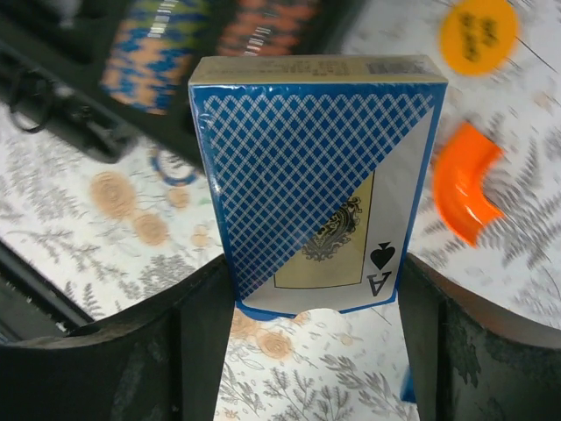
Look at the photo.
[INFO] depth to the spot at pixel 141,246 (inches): 13.2
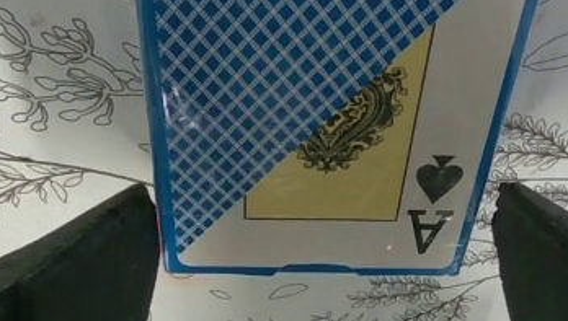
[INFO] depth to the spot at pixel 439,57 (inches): 4.6
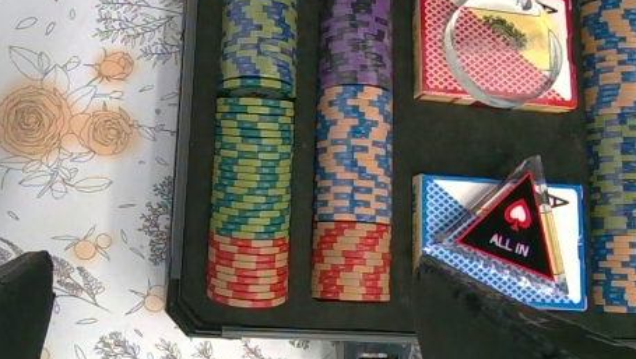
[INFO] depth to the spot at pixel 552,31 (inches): 13.5
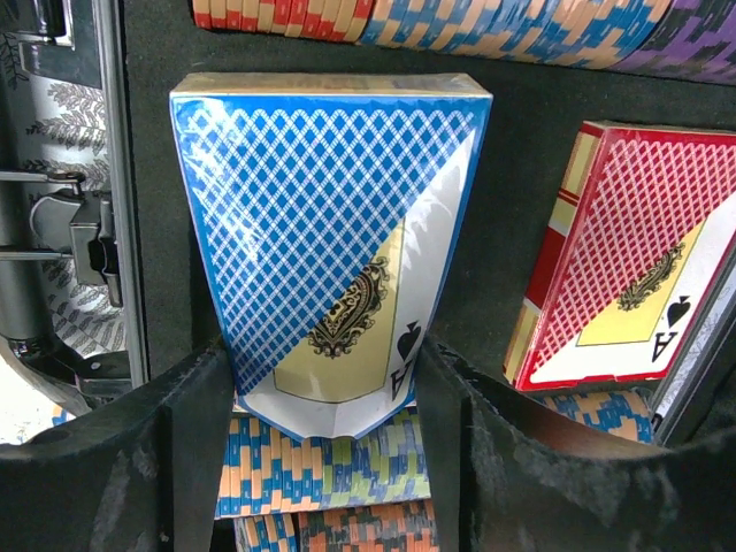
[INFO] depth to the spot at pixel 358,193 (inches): 4.0
